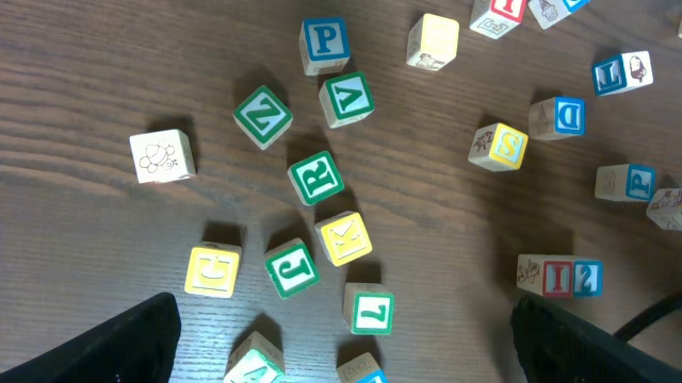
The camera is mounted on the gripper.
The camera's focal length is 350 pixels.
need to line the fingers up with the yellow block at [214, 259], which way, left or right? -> left
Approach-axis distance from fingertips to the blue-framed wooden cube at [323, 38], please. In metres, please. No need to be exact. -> 0.19 metres
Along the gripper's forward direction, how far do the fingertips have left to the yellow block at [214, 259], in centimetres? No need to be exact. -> 11 centimetres
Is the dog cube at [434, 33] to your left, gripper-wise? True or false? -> false
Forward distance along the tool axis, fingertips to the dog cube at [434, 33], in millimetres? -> 218 millimetres
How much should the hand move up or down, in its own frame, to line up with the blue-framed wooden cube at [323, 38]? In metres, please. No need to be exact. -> up 0.06 metres
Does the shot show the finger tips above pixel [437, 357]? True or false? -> true
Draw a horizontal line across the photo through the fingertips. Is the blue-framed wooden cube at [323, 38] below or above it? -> above
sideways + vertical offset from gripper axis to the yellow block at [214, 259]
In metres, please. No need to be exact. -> left 0.08 metres, down 0.07 metres
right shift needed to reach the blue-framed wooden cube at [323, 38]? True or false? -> false
